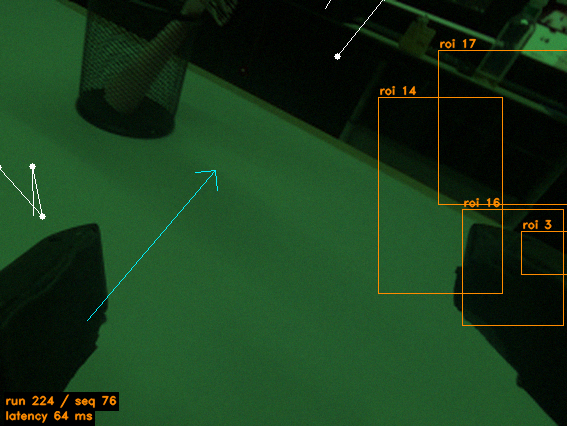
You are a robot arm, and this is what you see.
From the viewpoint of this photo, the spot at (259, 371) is 0.17m away.
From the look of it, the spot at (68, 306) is 0.07m from the camera.
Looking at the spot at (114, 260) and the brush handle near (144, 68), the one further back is the brush handle near (144, 68).
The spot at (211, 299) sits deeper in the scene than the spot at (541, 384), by 0.12m.
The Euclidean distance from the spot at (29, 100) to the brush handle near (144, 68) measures 0.10m.
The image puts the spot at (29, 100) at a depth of 0.28m.
